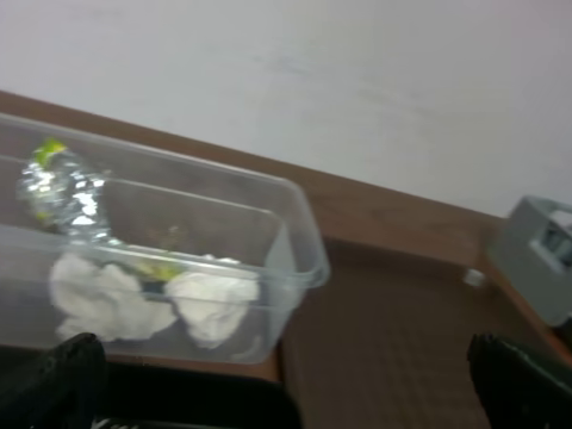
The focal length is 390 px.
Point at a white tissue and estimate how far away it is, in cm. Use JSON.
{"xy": [95, 293], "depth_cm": 22.9}
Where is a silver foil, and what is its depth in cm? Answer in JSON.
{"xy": [58, 186], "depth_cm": 26.7}
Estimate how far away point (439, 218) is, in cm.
63.9
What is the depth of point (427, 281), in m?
0.460
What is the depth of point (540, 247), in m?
0.501
